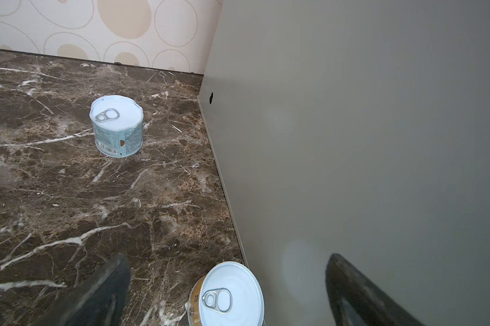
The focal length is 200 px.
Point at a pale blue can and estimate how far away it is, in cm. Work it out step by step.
Location: (116, 126)
Opposite edges: (116, 95), (116, 157)
Apparent span = 157 - 95 = 62 px
Real span ~ 9.6 cm
Distance from the camera = focal length * real span / apparent span = 200 * 9.6 / 62 = 31.0 cm
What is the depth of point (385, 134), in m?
0.132
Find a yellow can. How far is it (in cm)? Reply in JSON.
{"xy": [226, 298], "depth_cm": 21.7}
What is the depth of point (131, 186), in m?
0.314
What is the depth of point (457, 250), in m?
0.104
